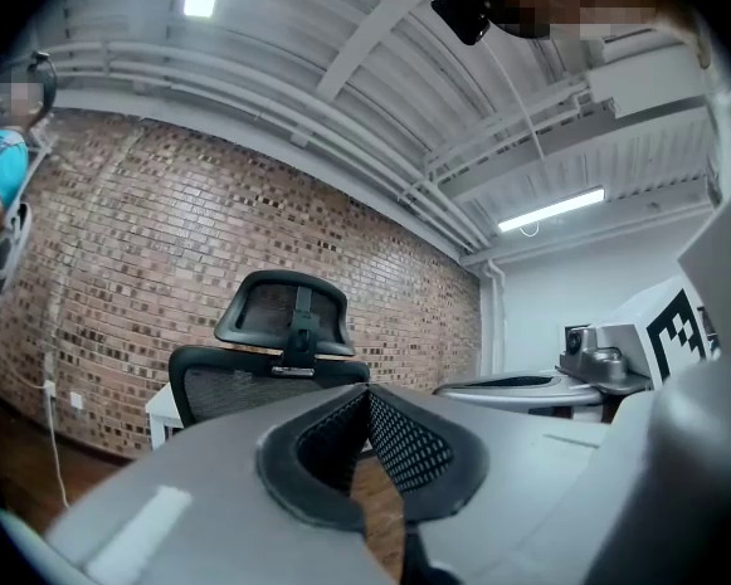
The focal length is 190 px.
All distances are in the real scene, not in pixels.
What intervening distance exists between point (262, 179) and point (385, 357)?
1.79 meters

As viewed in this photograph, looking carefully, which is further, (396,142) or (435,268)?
(435,268)

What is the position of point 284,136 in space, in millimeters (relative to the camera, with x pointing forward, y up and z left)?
(1338, 1390, 721)

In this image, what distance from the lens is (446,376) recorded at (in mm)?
2190

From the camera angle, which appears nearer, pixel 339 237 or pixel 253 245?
pixel 253 245

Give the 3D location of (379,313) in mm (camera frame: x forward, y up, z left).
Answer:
(1691, -192, -124)

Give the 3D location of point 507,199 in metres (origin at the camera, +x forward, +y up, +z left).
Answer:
(2.004, 1.235, -1.870)

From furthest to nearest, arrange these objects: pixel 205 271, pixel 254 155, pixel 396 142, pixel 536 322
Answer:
pixel 536 322
pixel 396 142
pixel 254 155
pixel 205 271

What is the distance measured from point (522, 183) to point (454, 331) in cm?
211.6

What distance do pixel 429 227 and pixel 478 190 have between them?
30.55 inches

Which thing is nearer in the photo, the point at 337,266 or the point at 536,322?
the point at 337,266

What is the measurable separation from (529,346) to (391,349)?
2263mm

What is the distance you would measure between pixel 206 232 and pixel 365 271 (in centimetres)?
123.5

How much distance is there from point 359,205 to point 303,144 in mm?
770

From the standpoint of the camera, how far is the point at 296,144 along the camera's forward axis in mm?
1396

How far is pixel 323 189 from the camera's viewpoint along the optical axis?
5.022 ft

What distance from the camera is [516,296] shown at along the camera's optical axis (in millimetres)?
2550

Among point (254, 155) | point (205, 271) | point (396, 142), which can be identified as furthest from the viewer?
point (396, 142)

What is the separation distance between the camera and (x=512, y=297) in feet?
8.51

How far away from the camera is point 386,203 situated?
6.398 ft

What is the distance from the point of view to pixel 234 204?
3.541 feet

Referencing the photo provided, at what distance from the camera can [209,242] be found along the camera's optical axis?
970mm

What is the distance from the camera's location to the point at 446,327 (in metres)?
2.31
